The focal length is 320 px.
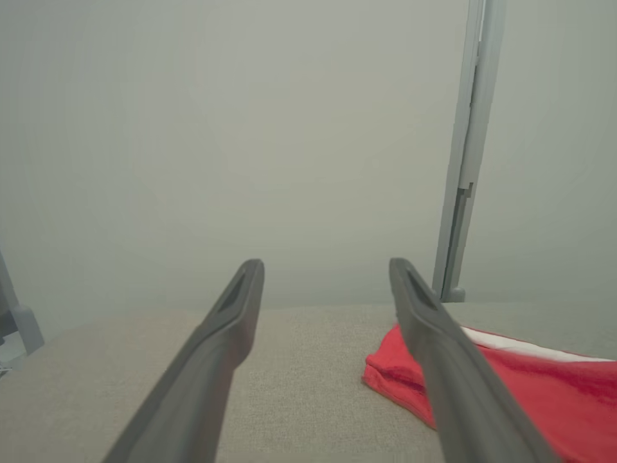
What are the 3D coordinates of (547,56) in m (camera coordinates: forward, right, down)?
(0.604, 0.483, -0.356)

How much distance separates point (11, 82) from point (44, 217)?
0.25 meters

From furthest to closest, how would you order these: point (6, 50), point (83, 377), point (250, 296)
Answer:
point (6, 50) → point (83, 377) → point (250, 296)

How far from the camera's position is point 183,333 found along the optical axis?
0.40 meters

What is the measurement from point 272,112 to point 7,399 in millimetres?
558

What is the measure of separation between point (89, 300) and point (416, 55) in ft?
2.82

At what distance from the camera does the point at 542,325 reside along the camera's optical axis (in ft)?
1.28

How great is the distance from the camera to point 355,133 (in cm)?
64.3

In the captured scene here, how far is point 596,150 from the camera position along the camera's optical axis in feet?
2.15

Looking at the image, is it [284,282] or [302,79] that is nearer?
[302,79]

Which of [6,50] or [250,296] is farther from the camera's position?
[6,50]

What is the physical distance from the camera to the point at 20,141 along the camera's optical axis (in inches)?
23.93

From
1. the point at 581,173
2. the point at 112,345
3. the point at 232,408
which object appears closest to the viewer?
the point at 232,408

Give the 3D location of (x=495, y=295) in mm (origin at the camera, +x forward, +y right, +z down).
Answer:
(772, 485, 166)

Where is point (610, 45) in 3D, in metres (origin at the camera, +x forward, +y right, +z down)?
(0.590, 0.619, -0.385)

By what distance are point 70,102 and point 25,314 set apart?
0.49m

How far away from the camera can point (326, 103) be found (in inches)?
24.61

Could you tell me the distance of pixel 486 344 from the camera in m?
0.33

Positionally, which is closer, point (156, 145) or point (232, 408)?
point (232, 408)

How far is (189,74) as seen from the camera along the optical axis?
59.7 centimetres

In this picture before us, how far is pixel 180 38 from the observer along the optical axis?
1.898ft

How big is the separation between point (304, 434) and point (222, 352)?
22.8 cm

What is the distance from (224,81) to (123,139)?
0.727 ft
